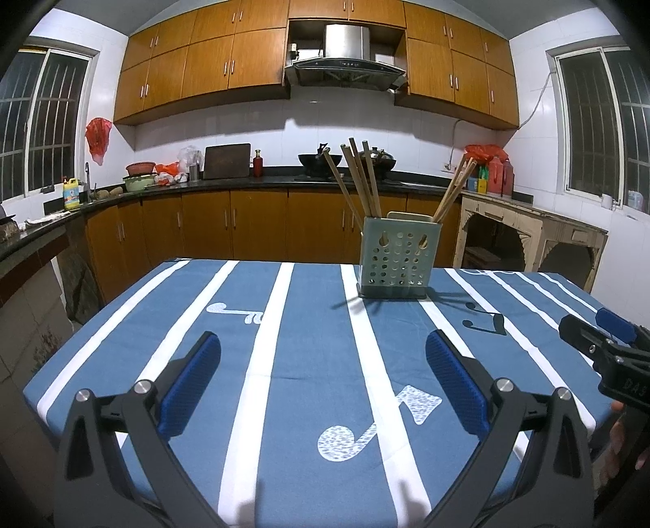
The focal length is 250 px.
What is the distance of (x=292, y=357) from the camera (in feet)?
0.934

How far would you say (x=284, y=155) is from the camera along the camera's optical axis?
1.923 m

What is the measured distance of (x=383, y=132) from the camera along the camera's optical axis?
1.862m

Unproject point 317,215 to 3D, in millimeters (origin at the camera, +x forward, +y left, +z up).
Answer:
(1548, 39, 311)

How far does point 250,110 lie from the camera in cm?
177.7

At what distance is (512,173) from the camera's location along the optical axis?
1623 mm

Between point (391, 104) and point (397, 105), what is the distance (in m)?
0.050

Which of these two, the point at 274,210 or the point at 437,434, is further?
the point at 274,210

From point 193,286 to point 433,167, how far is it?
2158mm

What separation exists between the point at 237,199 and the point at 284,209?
1.049 ft

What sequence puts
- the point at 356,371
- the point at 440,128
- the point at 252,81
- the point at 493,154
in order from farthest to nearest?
the point at 440,128, the point at 493,154, the point at 252,81, the point at 356,371

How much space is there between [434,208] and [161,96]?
229.1 centimetres

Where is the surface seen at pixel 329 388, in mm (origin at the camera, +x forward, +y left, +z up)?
(242, -6, -131)

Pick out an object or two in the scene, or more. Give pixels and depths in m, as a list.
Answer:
- counter (309,366): 0.273 m
- range hood (345,61): 1.268 m
- utensil holder (396,260): 0.410 m

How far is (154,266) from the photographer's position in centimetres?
165.3

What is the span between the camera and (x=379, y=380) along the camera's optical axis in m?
0.252

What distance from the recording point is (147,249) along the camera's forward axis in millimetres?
1596

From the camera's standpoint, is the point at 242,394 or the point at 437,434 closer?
the point at 437,434
